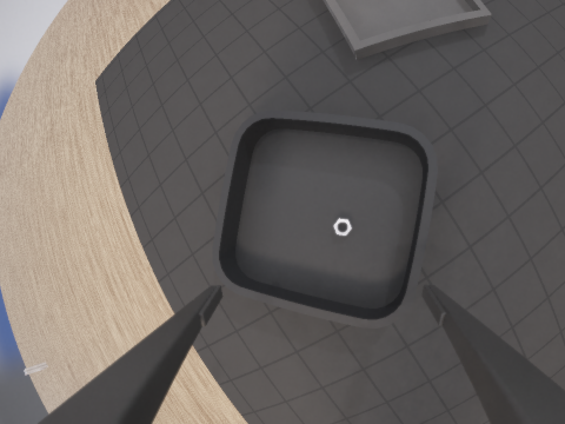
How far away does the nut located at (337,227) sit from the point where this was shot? 6.5 inches
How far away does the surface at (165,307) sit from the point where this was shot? 47.3 inches
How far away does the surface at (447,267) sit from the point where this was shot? 5.8 inches
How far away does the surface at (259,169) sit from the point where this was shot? 7.5 inches
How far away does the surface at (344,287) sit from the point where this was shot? 6.6 inches
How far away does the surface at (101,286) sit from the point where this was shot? 54.8 inches
